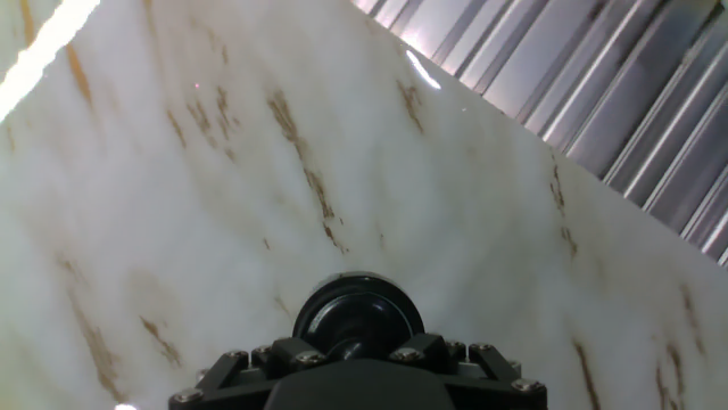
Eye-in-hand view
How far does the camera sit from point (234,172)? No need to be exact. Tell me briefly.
From the lens, point (234,172) is about 38 centimetres away.
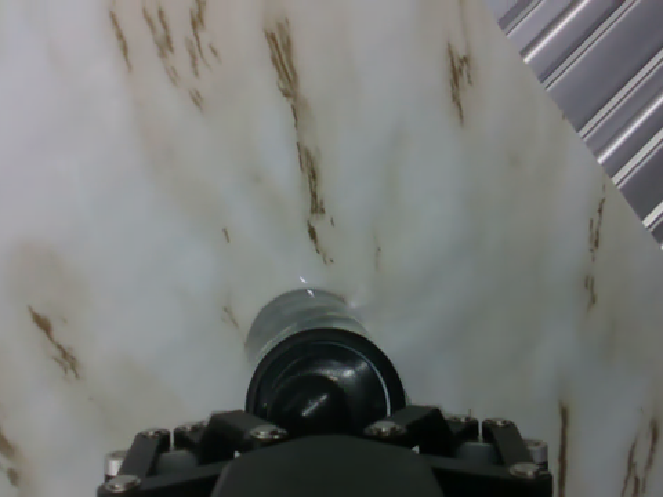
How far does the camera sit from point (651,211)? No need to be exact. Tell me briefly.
From the lens, point (651,211) is about 39 centimetres away.
